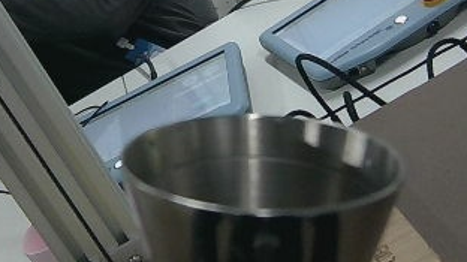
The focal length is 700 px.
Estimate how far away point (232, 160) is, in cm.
18.4
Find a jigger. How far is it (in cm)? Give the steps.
Location: (262, 211)
Edge pixels: (148, 250), (373, 250)
Size in the image = 373 - 148 = 225 px
Real size ≈ 4.5 cm
Distance = focal length × real size / size in the image = 700 × 4.5 / 225 = 14.0 cm
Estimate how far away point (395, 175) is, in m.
0.159
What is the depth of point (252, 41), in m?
1.071
